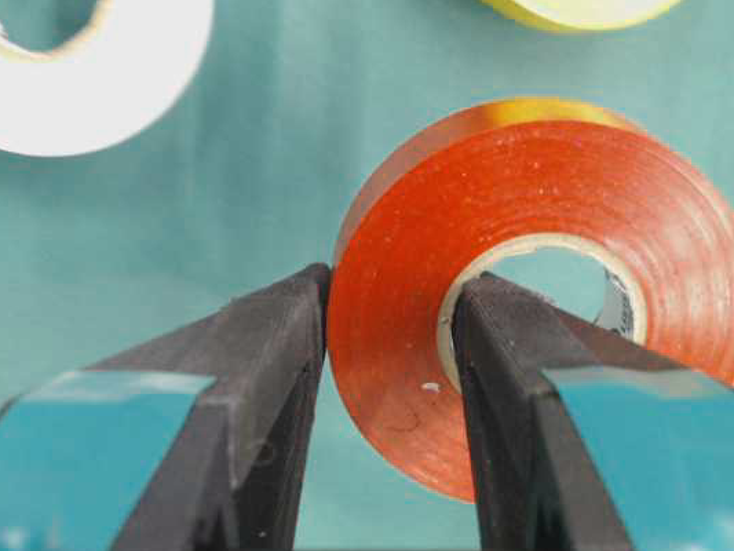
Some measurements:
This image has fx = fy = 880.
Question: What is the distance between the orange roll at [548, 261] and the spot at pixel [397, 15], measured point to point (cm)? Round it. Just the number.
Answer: 8

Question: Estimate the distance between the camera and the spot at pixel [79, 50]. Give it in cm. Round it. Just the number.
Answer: 20

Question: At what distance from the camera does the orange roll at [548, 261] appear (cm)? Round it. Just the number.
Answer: 25

